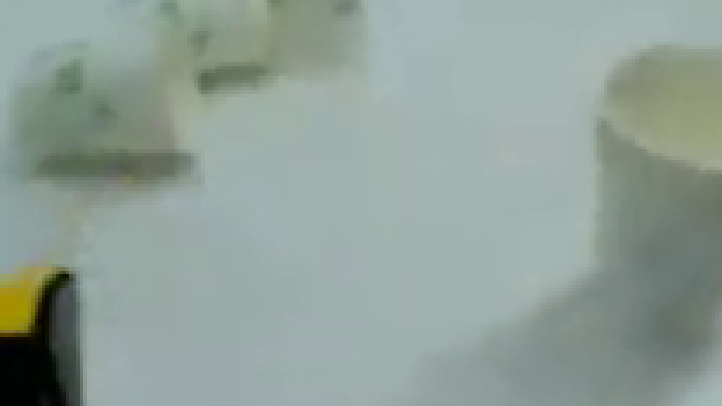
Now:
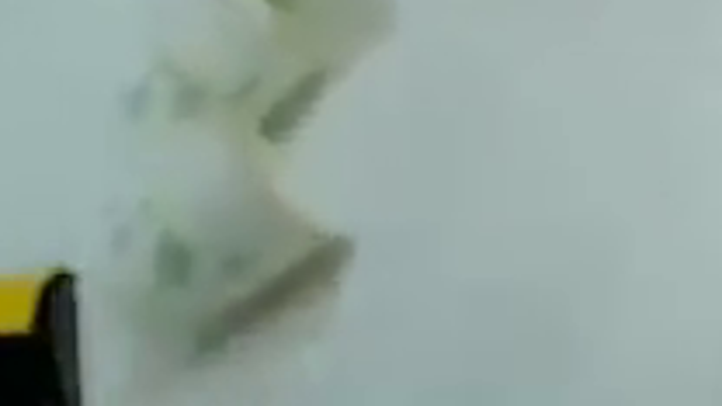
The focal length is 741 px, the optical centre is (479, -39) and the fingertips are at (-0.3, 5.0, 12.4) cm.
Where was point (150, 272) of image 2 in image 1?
[53, 81]
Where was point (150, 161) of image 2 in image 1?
[109, 29]
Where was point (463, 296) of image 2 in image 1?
[238, 245]
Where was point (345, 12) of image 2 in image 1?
[310, 38]
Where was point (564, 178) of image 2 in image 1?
[370, 220]
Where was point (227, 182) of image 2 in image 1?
[141, 58]
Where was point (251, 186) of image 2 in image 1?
[156, 87]
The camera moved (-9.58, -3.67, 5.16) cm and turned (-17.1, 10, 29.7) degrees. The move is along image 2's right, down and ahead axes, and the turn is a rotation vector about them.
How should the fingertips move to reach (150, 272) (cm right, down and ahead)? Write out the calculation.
In image 1: (53, 81)
Lens distortion: significant, but it mostly cancels in the depth
With the camera's turn undone = (53, 81) rotated by (17.1, -10, -29.7) degrees = (-36, 112)
Shift in x = -36 - 150 = -186 px
Pixels from centre = -36 - 479 = -515 px
Depth = (focal length · move right - pixels from centre · move ahead) / shift = (741 · (-9.58) - (-515) · 5.16) / (-186) = (-7098.78 - (-2657.4)) / (-186) = -4441.38 / (-186) = 23.9 cm
Right of the camera ≈ -12.3 cm
Down from the camera ≈ 11.6 cm
Offset = (right, down, depth) - fingertips = (-12.3, 11.6, 23.9) - (-0.3, 5.0, 12.4) = (-12.0, 6.6, 11.5) cm
Would closing now pinch that exact spot? no
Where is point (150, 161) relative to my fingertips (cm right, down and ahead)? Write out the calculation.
In image 1: (109, 29)
Lens distortion: significant, but it mostly cancels in the depth
With the camera's turn undone = (109, 29) rotated by (17.1, -10, -29.7) degrees = (-19, 37)
Shift in x = -19 - 150 = -169 px
Pixels from centre = -19 - 479 = -498 px
Depth = (focal length · move right - pixels from centre · move ahead) / shift = (741 · (-9.58) - (-498) · 5.16) / (-169) = (-7098.78 - (-2569.68)) / (-169) = -4529.1 / (-169) = 26.8 cm
Right of the camera ≈ -13.2 cm
Down from the camera ≈ 8.0 cm
Offset = (right, down, depth) - fingertips = (-13.2, 8.0, 26.8) - (-0.3, 5.0, 12.4) = (-12.9, 3.0, 14.4) cm
Would closing now pinch that exact spot? no
